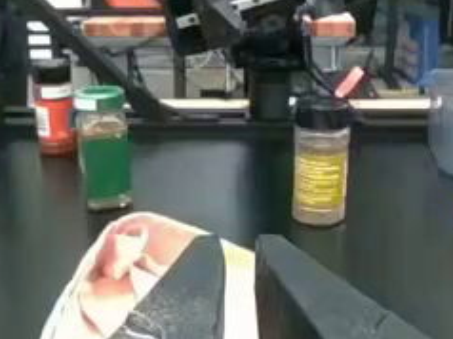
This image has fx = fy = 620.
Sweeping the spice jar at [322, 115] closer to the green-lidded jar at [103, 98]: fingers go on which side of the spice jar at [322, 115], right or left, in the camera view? right
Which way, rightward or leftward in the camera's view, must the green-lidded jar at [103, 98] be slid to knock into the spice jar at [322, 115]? rightward
